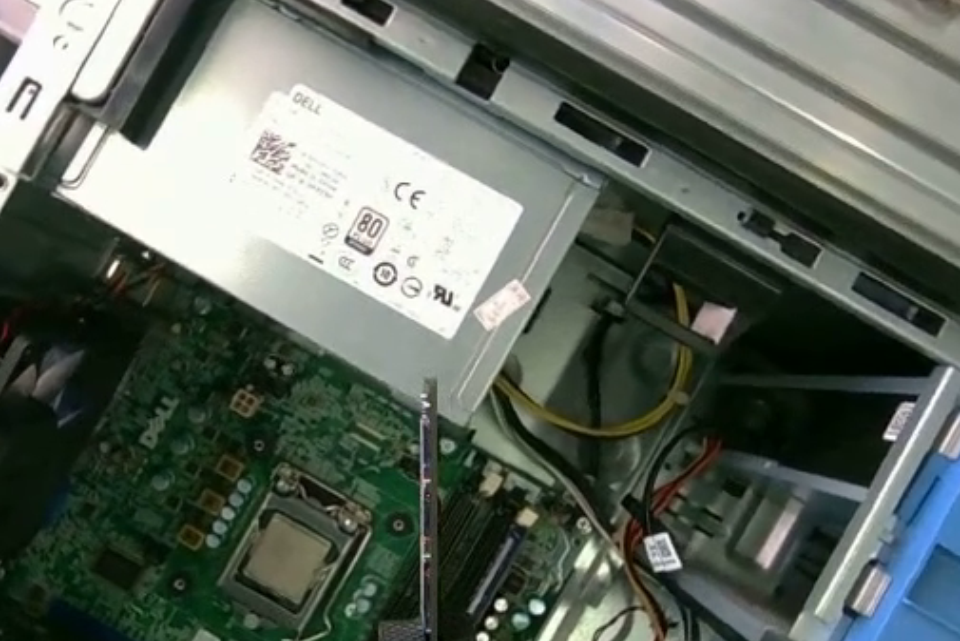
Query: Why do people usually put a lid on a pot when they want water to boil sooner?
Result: The lid keeps heat and steam in, so the water heats up faster.
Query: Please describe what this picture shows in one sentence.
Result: The picture shows the inside of an open Dell computer, with a metal power supply above a green motherboard, some loose cables and a blue plastic part at the right.
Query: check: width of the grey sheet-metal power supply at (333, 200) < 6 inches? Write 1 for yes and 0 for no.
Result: 1
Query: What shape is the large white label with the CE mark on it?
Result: The label is roughly rectangular.
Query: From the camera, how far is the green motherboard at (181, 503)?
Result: 13.8 inches
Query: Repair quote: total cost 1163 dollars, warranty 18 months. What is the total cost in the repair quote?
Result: The total cost is 1163 dollars.
